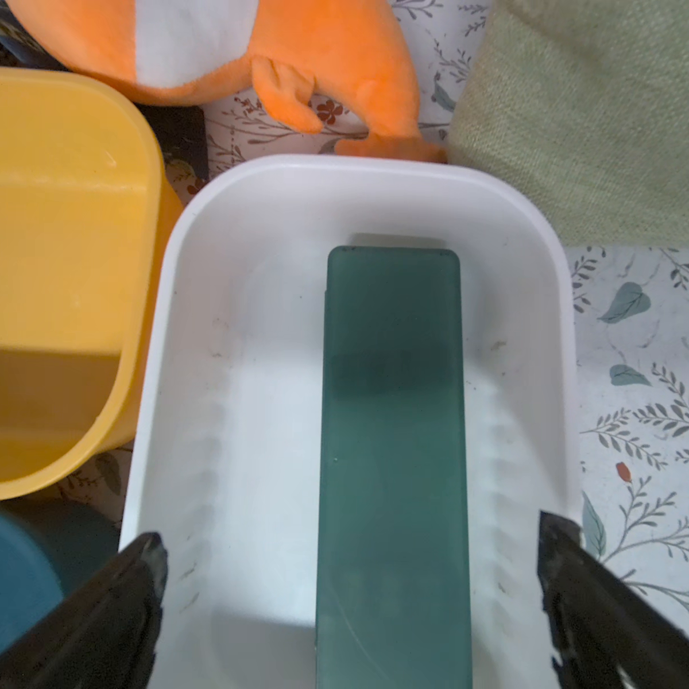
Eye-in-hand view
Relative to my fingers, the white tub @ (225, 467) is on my left.
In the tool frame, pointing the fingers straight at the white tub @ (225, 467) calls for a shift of 2.7 inches to the left and 2.3 inches down.
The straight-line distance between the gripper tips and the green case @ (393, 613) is 3.5 inches.
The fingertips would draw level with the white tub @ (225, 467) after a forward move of 3.5 inches.
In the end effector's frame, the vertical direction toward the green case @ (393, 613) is down.
